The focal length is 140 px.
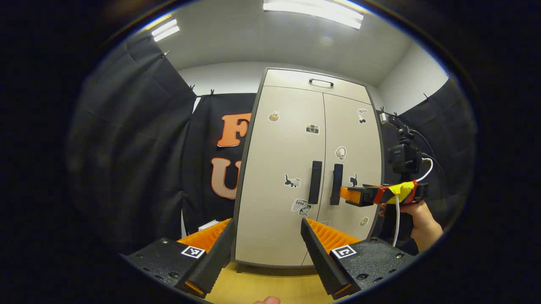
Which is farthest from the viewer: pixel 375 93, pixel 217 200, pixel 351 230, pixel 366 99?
pixel 375 93

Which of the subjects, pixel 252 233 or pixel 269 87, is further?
pixel 269 87

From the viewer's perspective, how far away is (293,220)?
0.38 m

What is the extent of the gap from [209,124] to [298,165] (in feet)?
3.15

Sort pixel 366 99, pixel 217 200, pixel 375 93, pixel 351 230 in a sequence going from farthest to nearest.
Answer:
pixel 375 93
pixel 217 200
pixel 366 99
pixel 351 230

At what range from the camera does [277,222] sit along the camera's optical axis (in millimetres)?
377

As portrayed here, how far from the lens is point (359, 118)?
0.46 meters

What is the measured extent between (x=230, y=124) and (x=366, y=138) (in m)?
0.98

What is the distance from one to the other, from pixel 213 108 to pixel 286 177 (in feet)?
3.54

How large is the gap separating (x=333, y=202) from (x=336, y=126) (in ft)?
1.00

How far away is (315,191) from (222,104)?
1156mm

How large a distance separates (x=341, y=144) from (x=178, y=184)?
3.593ft

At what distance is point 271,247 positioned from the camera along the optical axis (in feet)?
1.16

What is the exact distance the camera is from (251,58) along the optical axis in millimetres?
1804

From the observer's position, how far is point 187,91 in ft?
2.95

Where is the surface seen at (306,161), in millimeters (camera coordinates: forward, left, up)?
(422, -118, -26)

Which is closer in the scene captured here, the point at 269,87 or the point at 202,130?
the point at 269,87

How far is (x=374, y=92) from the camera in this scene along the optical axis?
1.75m

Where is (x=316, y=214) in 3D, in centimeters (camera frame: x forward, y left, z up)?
(37.6, -15.0, -22.2)

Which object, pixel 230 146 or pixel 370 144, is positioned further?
pixel 230 146

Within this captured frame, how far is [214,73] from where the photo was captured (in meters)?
1.74

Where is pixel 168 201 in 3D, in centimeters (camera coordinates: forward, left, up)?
(72.9, 74.7, -39.9)

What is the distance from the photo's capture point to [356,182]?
39.3 centimetres
